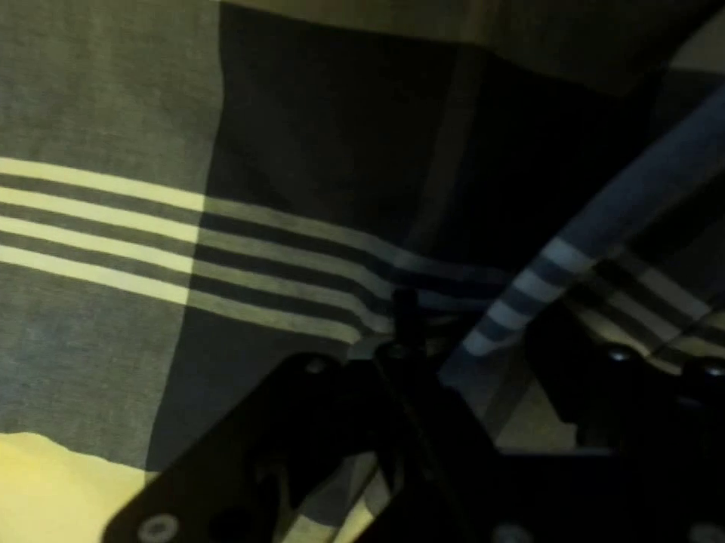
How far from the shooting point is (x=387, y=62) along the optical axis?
6.53 inches

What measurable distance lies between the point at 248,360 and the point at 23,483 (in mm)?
112

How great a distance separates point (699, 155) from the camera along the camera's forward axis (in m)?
0.110

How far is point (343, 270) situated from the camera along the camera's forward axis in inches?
7.22

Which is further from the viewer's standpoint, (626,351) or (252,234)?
(252,234)

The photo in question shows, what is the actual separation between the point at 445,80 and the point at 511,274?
0.062m

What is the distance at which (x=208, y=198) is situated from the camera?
186 mm

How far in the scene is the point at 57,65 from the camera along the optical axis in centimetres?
18.0

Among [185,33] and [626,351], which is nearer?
[626,351]

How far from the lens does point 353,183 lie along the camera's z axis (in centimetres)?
17.7

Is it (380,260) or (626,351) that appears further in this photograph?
(380,260)

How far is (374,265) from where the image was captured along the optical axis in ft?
0.592

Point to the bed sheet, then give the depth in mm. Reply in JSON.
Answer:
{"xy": [540, 278], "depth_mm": 136}

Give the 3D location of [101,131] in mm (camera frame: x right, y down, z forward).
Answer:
(-86, -46, 184)

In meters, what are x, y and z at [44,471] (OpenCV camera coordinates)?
(-0.123, 0.078, 0.216)

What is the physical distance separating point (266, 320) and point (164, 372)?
4.3 centimetres

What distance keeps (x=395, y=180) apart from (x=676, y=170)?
82mm

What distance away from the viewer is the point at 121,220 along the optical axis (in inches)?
7.53
